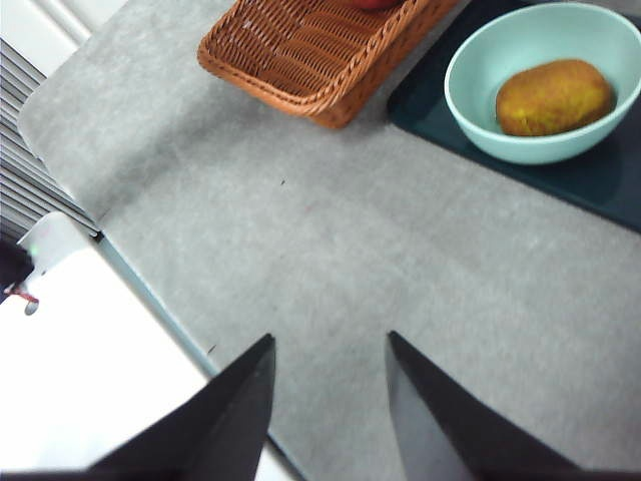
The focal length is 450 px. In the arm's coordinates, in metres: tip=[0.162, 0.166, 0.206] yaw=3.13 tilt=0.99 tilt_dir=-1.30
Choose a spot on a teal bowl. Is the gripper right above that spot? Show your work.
Teal bowl: at (528, 37)
Going straight down, the gripper lands at: (451, 443)
Offset right in the image ≈ 0.101 m
Offset up in the image ≈ 0.265 m
Image right, in the arm's axes = (cos(yaw), sin(yaw)) = (cos(3.13), sin(3.13)) = (-1.000, 0.012)
Image up, in the arm's axes = (-sin(yaw), cos(yaw)) = (-0.012, -1.000)
Move = offset right × image right + offset up × image up = 0.101 × (-1.000, 0.012) + 0.265 × (-0.012, -1.000) = (-0.104, -0.264) m
Target = tip + move = (0.162, 0.166) + (-0.104, -0.264) = (0.058, -0.098) m
Distance to move = √((-0.104)² + (-0.264)²) = 0.284 m
Lined up (within 0.02 m)? 0.284 ≥ 0.02, so no
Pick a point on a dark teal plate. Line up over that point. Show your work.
Dark teal plate: at (599, 180)
Going straight down, the gripper lands at: (451, 443)
Offset right in the image ≈ 0.120 m
Offset up in the image ≈ 0.154 m
Image right, in the arm's axes = (cos(yaw), sin(yaw)) = (cos(3.13), sin(3.13)) = (-1.000, 0.012)
Image up, in the arm's axes = (-sin(yaw), cos(yaw)) = (-0.012, -1.000)
Move = offset right × image right + offset up × image up = 0.120 × (-1.000, 0.012) + 0.154 × (-0.012, -1.000) = (-0.122, -0.153) m
Target = tip + move = (0.162, 0.166) + (-0.122, -0.153) = (0.040, 0.013) m
Distance to move = √((-0.122)² + (-0.153)²) = 0.196 m
Lined up before the move (within 0.02 m)? 0.196 ≥ 0.02, so no
